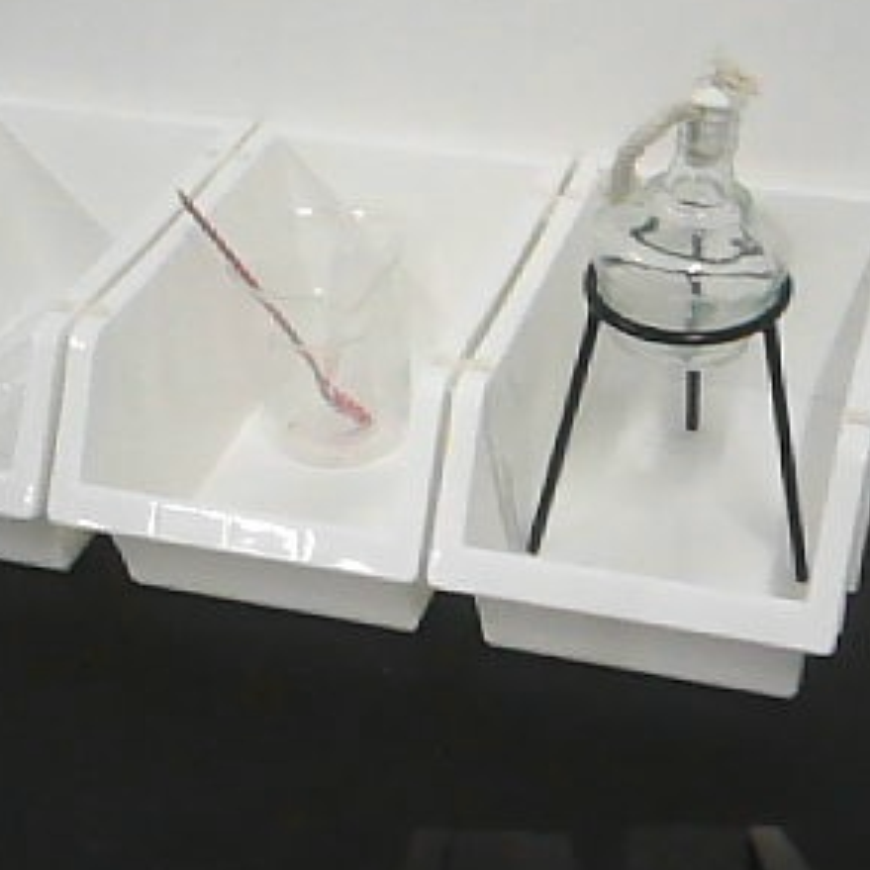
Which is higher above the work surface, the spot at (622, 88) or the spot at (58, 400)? The spot at (622, 88)
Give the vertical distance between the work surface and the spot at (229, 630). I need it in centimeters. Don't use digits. Zero centimetres
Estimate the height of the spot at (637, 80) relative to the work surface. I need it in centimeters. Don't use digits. Fifteen centimetres
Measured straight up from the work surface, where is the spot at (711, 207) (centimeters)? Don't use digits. Seventeen centimetres
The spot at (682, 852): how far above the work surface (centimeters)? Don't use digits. Thirty-four centimetres
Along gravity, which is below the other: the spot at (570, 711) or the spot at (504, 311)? The spot at (570, 711)
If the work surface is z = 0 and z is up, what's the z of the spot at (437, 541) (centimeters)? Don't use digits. Seven centimetres
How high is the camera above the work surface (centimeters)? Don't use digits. Forty-three centimetres
